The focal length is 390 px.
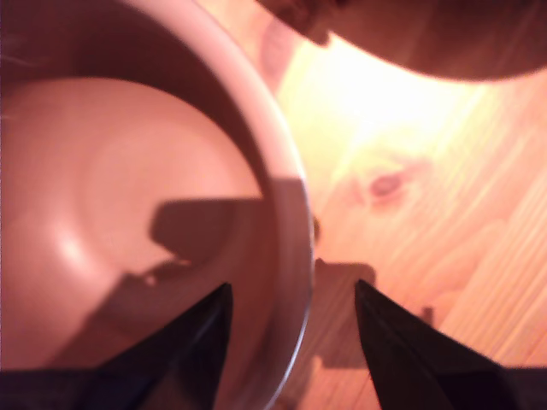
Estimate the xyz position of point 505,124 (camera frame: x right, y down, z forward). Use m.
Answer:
(0.122, -0.042, 0.207)

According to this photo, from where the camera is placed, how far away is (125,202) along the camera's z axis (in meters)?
0.211

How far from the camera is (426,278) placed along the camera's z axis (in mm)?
220

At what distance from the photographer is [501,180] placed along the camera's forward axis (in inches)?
8.28

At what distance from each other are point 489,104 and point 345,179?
0.277 feet

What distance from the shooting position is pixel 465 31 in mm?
203

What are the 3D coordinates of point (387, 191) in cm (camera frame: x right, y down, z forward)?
(6.2, -0.7, 21.7)

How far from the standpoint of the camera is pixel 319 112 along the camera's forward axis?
21.7 cm

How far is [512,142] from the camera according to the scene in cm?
20.7

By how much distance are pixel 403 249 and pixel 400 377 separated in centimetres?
13.5

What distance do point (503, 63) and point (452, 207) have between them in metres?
0.080

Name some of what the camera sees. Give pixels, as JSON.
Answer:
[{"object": "pot", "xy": [288, 222]}]

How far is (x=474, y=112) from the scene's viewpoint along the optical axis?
208 millimetres

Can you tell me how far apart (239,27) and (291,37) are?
0.029m

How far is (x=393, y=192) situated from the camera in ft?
0.712
